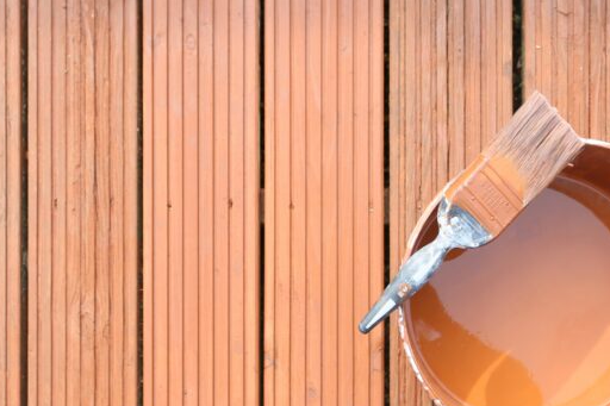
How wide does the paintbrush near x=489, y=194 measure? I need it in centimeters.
5.0

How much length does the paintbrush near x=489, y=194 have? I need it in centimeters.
21.7

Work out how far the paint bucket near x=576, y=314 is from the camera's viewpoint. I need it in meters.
0.595

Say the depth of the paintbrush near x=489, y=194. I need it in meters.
0.509

